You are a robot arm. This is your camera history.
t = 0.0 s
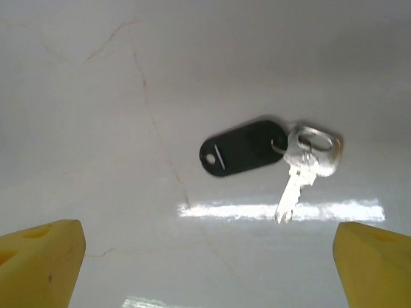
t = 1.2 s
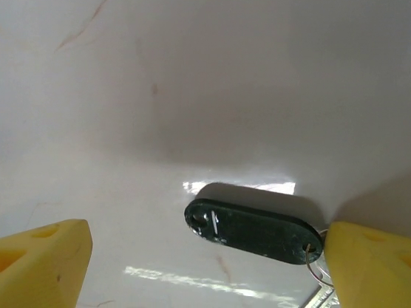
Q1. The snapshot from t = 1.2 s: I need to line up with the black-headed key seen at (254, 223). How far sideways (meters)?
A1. Close to 0.016 meters right.

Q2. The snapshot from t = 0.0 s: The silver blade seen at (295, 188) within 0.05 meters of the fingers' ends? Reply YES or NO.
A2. NO

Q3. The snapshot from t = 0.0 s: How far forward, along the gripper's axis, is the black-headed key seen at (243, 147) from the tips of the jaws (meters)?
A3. Close to 0.056 meters.

